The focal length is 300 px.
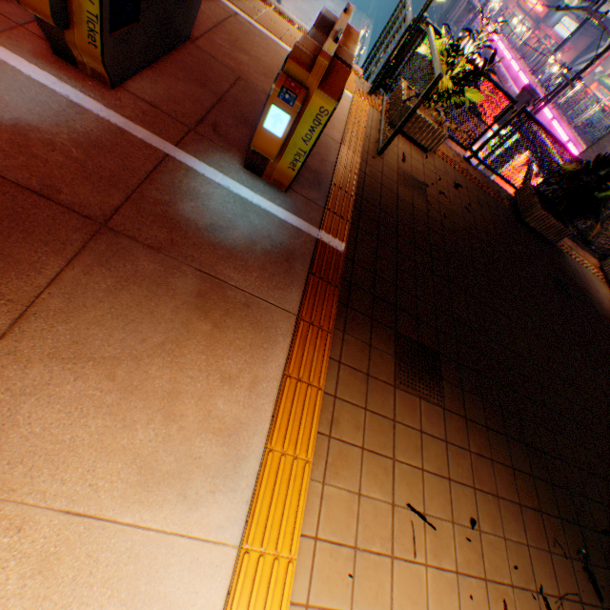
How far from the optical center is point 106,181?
2.25 meters

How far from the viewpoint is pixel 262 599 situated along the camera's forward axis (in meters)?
1.55

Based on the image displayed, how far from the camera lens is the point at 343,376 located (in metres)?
2.46

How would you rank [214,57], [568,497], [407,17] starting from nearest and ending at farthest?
1. [568,497]
2. [214,57]
3. [407,17]

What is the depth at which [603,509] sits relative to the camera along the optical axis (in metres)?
3.27

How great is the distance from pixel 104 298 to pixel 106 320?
0.49ft

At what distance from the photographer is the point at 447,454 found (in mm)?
2596

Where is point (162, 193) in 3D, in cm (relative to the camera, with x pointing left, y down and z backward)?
(114, -89, -245)

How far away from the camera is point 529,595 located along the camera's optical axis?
233cm

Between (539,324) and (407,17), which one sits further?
(407,17)

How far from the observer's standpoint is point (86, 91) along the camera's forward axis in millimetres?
2561

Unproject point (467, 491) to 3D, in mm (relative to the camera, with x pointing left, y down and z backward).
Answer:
(-1338, 1535, -2512)

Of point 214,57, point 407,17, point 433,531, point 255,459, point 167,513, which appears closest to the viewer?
point 167,513

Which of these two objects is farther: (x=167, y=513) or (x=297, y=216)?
(x=297, y=216)

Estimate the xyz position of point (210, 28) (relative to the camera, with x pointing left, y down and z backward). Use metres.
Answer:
(1.27, -3.71, -4.09)

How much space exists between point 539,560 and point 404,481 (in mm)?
1477

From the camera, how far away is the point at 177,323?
201 centimetres

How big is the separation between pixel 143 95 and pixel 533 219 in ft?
23.6

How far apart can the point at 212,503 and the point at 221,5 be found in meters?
6.34

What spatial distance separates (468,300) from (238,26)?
516 cm

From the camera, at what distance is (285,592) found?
1.60m

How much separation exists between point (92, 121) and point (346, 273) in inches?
98.1

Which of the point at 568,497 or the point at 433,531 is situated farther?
the point at 568,497
